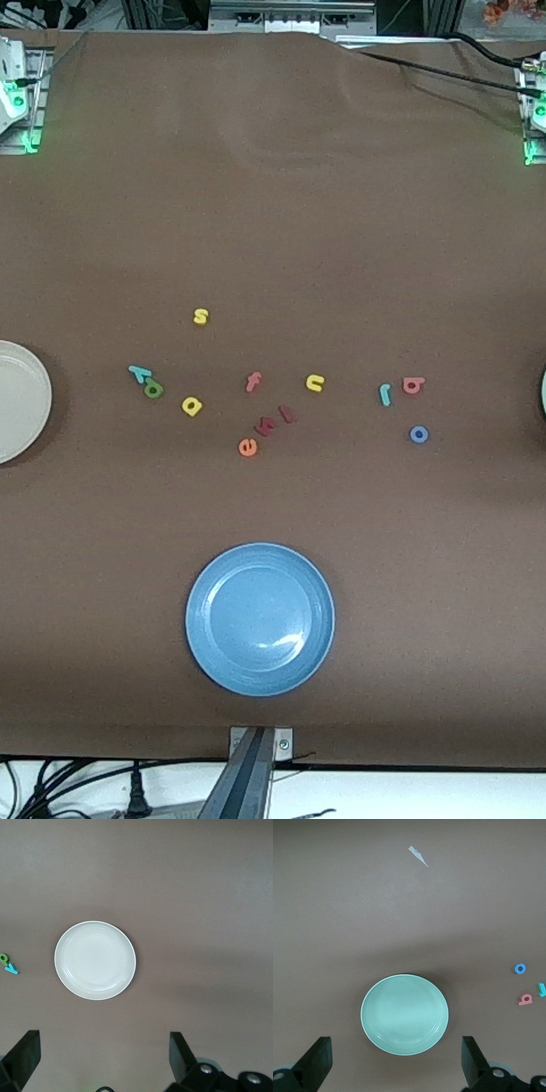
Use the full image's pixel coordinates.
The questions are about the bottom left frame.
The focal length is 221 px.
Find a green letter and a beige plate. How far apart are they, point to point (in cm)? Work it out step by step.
Green letter: pixel (3, 958), depth ≈ 57.2 cm
Beige plate: pixel (95, 961), depth ≈ 55.0 cm
Gap across the image ≈ 24.4 cm
Depth gap = 57.2 − 55.0 = 2.2 cm
Distance = √(gap across the image² + depth gap²) = √(24.4² + 2.2²) = 24.5 cm
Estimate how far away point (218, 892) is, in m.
0.495
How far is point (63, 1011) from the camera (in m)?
0.598
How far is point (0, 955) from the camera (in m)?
0.563
